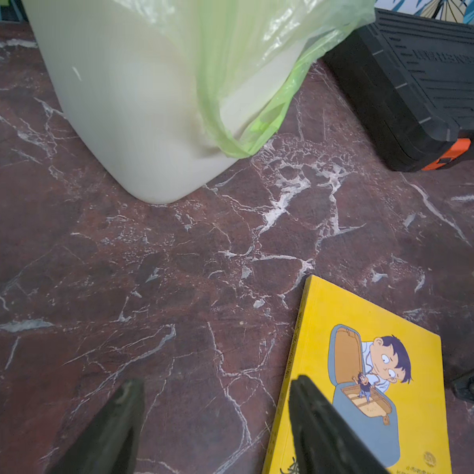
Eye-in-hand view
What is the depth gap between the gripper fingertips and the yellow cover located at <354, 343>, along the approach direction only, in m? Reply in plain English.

Looking down the gripper's axis, the fingertips are behind the yellow cover located at <354, 343> by 0.122 metres.

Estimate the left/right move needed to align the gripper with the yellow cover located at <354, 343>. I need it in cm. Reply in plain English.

The side-to-side move that centers the gripper on the yellow cover located at <354, 343> is 13.5 centimetres right.

